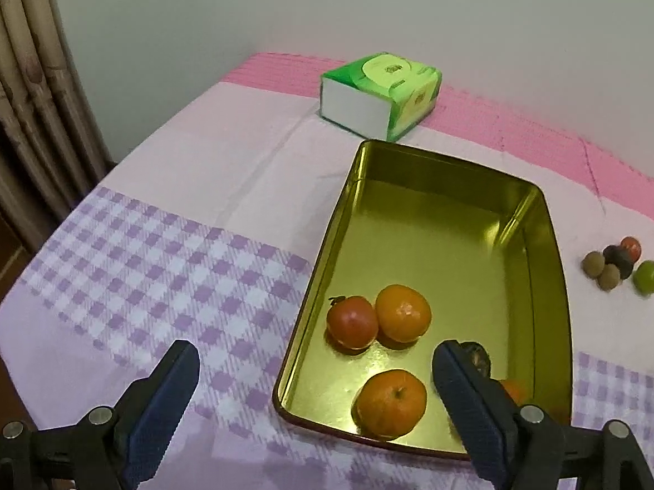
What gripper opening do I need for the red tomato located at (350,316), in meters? roughly 0.033 m
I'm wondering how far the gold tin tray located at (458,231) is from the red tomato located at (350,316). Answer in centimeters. roughly 14.5 cm
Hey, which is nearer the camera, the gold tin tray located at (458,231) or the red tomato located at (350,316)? the red tomato
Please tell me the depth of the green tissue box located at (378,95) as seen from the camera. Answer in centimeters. roughly 32.8 cm
